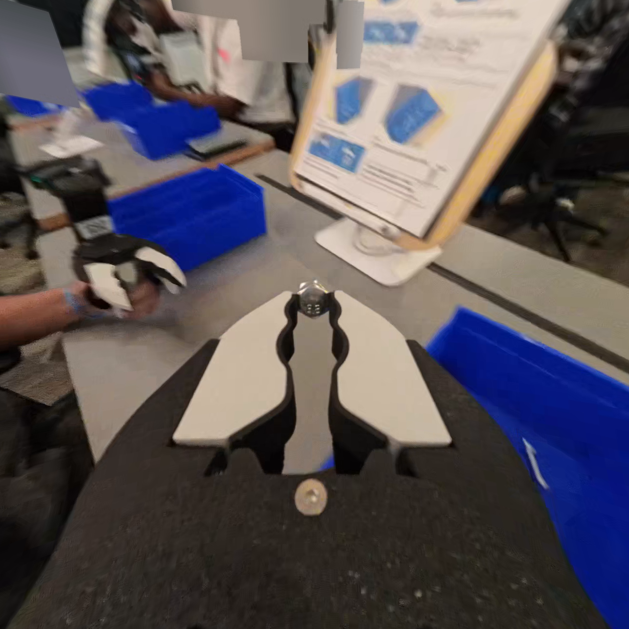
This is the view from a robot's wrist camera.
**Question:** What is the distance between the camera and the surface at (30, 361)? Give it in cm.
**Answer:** 132.0

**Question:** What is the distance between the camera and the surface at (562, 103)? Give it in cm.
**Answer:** 106.9

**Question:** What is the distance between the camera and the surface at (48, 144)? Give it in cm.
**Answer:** 113.7

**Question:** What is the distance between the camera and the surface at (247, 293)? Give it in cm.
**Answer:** 49.8

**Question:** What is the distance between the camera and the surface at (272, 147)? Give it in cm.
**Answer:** 98.3

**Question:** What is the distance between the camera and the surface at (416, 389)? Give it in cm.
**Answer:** 7.6

